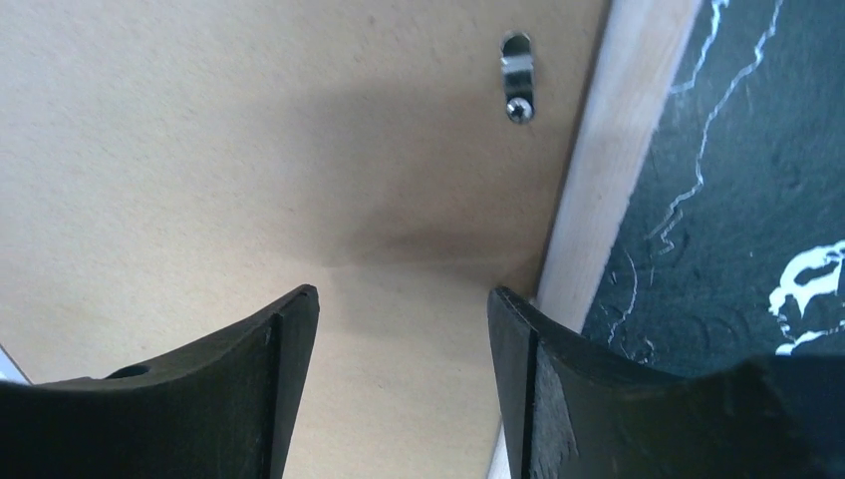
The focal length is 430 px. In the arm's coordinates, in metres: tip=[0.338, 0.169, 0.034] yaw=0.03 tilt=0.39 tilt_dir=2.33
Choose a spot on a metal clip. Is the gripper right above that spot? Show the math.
Metal clip: at (517, 59)
Where the gripper would land: (414, 264)
Error right in the image: about 0.029 m
Error up in the image: about 0.075 m
Image right, in the arm's axes = (cos(yaw), sin(yaw)) = (cos(0.03), sin(0.03)) = (1.000, 0.030)
Image up, in the arm's axes = (-sin(yaw), cos(yaw)) = (-0.030, 1.000)
Move = error right * image right + error up * image up = 0.029 * (1.000, 0.030) + 0.075 * (-0.030, 1.000) = (0.027, 0.076) m
New position = tip + move = (0.338, 0.169) + (0.027, 0.076) = (0.365, 0.245) m
Distance to move = sqrt(0.027^2 + 0.076^2) = 0.081 m
Lined up (within 0.02 m)? 0.081 >= 0.02, so no
